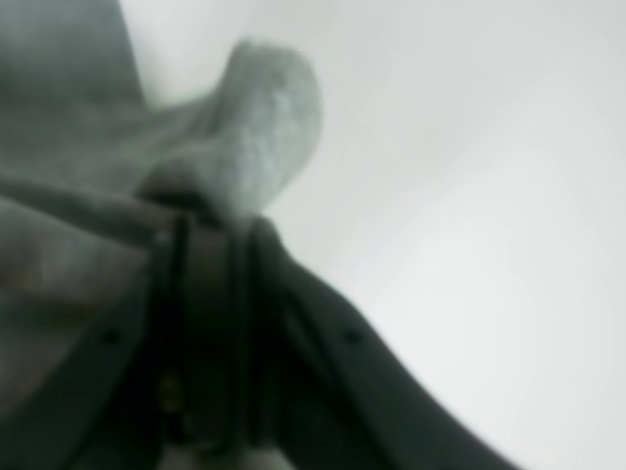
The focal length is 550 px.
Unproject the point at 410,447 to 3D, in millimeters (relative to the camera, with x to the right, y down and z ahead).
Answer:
(11, 24, 62)

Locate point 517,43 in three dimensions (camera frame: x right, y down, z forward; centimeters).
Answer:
(11.2, -10.6, 33.7)

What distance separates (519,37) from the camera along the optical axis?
0.338m

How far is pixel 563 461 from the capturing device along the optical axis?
0.307 meters

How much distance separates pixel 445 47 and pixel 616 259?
0.153 metres

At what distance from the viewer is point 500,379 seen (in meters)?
0.304

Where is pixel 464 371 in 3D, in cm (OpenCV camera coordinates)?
(7.9, 7.3, 29.9)

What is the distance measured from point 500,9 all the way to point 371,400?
1.046ft

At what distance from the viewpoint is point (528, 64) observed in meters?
0.337

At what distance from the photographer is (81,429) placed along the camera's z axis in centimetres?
6.0

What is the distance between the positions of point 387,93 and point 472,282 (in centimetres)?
11.1

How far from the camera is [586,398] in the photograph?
0.319 meters

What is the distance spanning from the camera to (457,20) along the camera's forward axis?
32.9 cm

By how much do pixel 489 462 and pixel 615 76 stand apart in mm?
347

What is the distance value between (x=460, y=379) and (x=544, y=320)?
0.060m

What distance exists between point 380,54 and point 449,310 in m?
0.142

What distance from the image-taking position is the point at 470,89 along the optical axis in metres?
0.325

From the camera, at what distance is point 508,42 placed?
1.100ft
